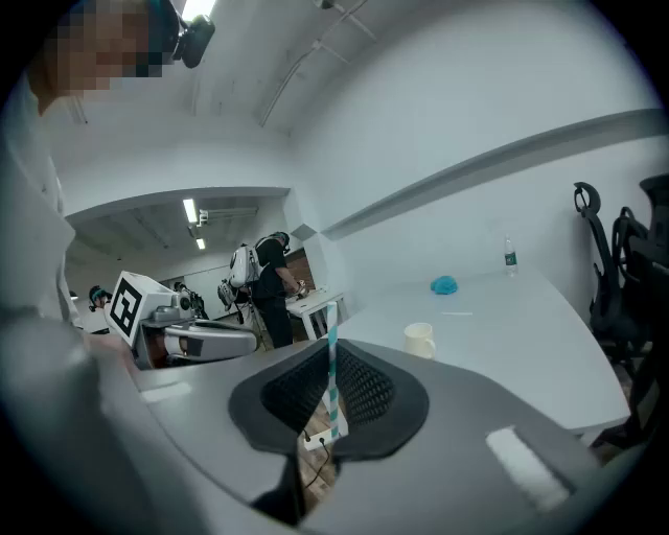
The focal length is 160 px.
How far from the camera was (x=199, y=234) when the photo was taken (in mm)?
3715

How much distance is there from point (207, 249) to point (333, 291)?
523.4 centimetres

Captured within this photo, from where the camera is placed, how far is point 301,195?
181.3cm

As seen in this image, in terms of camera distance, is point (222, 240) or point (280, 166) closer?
point (280, 166)

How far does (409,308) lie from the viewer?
2.547 feet

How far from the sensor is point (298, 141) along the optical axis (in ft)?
5.856

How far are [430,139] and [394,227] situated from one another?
29.68 inches

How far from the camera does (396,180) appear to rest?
42.80 inches

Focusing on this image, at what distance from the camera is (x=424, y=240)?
1174 mm

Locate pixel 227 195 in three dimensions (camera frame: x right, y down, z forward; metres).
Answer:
(-1.183, -0.755, 1.468)

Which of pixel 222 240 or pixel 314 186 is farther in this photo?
pixel 222 240

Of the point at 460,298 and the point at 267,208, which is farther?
the point at 267,208

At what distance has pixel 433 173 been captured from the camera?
89.1cm

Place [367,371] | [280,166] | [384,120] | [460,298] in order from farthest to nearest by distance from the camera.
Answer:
[280,166]
[384,120]
[460,298]
[367,371]

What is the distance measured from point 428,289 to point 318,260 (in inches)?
52.71

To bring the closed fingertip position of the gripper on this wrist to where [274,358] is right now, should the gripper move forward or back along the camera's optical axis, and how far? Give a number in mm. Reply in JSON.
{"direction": "back", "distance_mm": 30}

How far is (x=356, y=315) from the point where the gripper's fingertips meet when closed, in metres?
0.874

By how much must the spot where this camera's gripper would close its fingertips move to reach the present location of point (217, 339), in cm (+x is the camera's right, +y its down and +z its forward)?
(-10.7, 2.0, 1.9)

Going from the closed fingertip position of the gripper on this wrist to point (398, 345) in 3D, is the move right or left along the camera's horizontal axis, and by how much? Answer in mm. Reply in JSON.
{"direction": "right", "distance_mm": 235}

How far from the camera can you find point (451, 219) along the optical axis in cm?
99.7

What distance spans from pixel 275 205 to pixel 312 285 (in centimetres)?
163.4

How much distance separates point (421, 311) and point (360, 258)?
1.067 metres

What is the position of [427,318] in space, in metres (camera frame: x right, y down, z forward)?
(0.400, 0.234, 0.609)

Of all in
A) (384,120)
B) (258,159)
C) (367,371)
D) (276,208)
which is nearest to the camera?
(367,371)

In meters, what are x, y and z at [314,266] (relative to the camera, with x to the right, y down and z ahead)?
(-0.272, 0.035, 2.073)

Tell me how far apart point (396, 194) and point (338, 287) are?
122.4 centimetres

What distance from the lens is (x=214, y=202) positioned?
10.185ft
